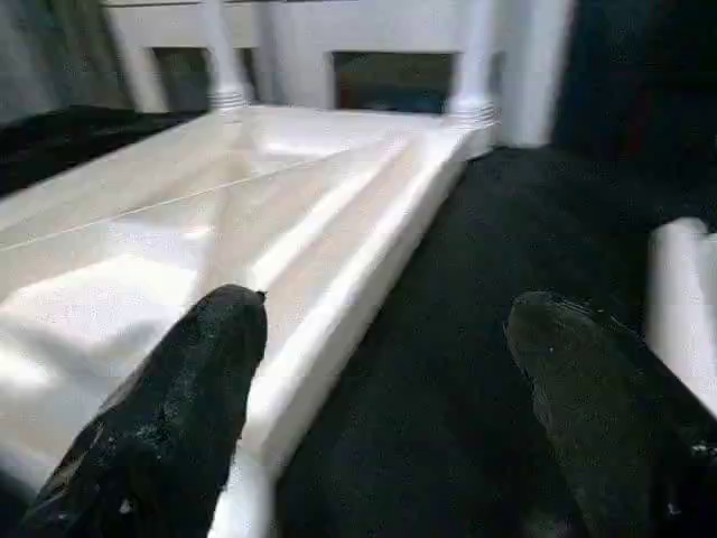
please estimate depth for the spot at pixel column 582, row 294 Roughly 30.0 cm.
